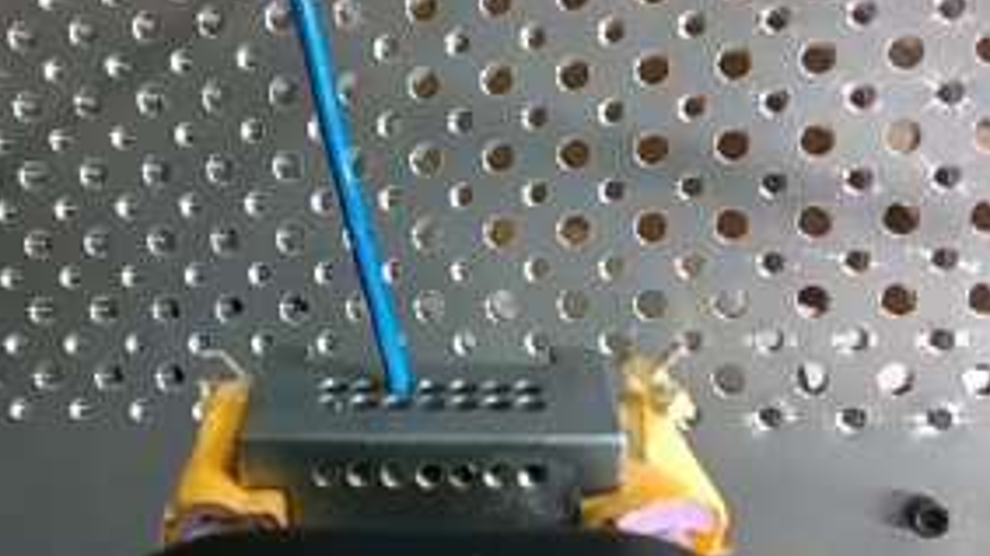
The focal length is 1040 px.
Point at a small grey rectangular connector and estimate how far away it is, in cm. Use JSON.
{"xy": [477, 452], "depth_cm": 11.9}
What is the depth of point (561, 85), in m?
0.276
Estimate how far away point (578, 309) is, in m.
0.284
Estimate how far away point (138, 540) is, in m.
0.321
